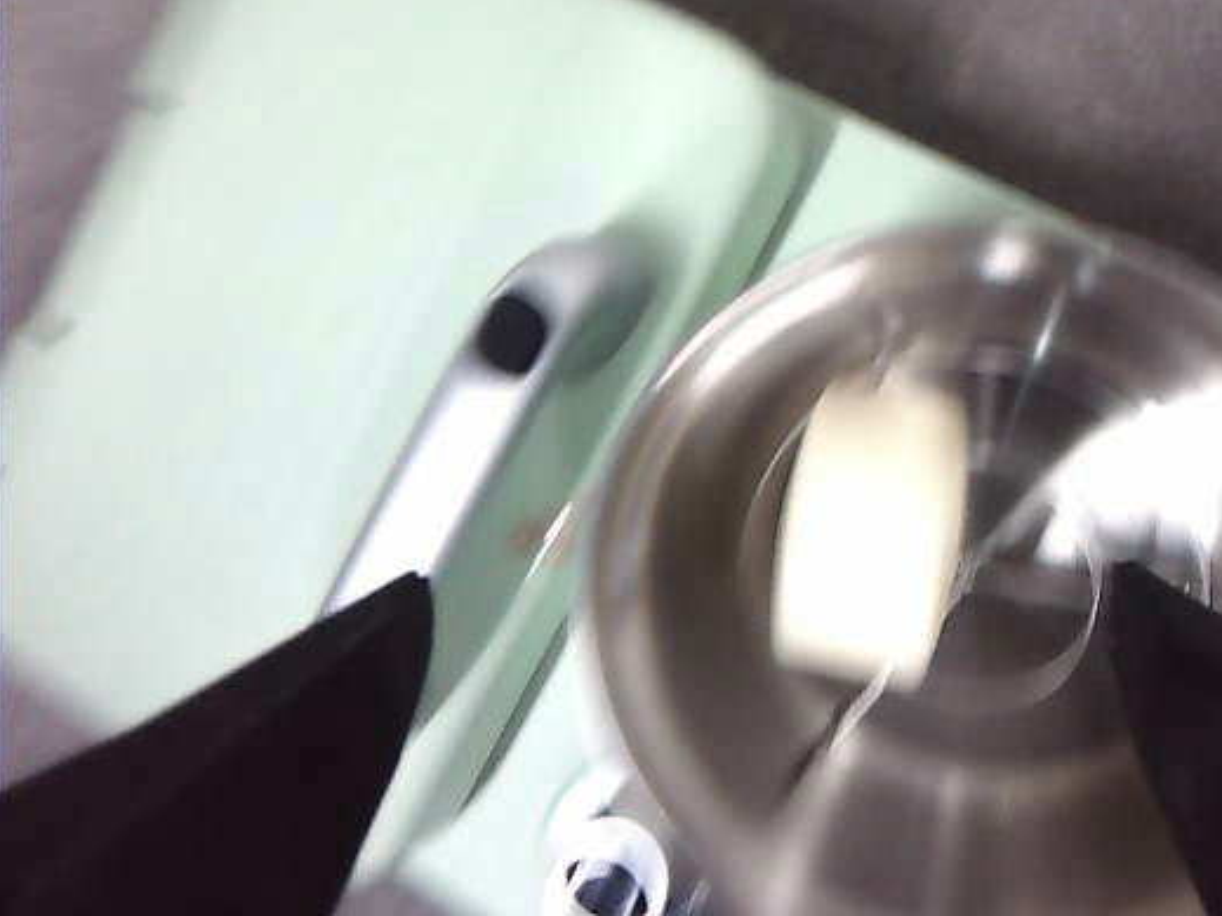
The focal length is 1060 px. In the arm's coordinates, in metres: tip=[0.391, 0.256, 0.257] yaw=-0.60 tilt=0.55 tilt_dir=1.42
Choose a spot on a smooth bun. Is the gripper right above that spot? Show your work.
Smooth bun: pixel (865, 521)
Where the gripper would land: (888, 549)
Gap right in the picture ≈ -0.004 m
Gap up in the picture ≈ 0.006 m
Picture right, in the arm's axes = (cos(yaw), sin(yaw)) = (cos(-0.60), sin(-0.60)) = (0.825, -0.565)
Picture up, in the arm's axes = (-sin(yaw), cos(yaw)) = (0.565, 0.825)
Move = gap right · picture right + gap up · picture up = -0.004 · (0.825, -0.565) + 0.006 · (0.565, 0.825) = (0.000, 0.007) m
New position = tip + move = (0.391, 0.256) + (0.000, 0.007) = (0.391, 0.263) m
Length of the move = √(0.000² + 0.007²) = 0.007 m
Lined up (within 0.02 m)? 0.007 < 0.02, so yes
